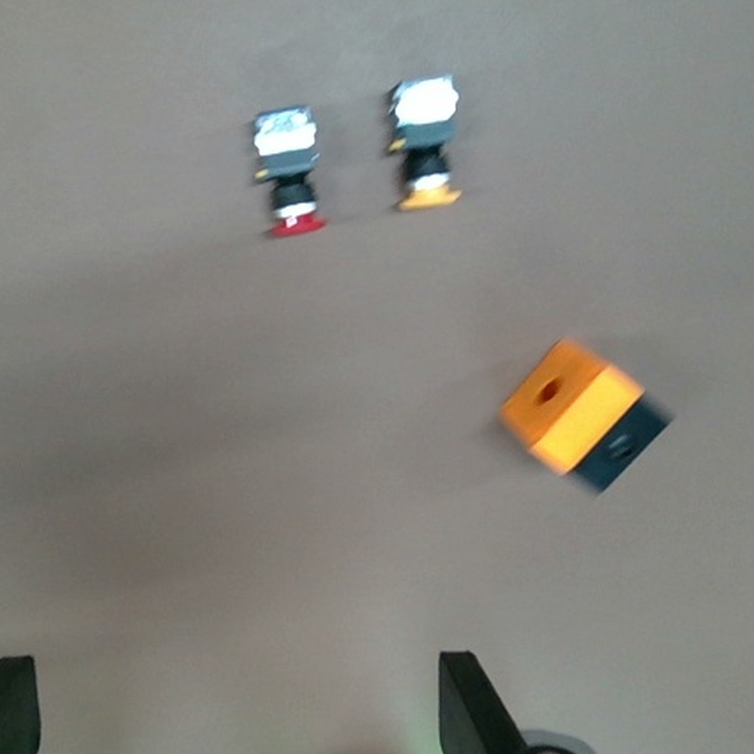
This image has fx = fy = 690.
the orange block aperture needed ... 7.6 cm.
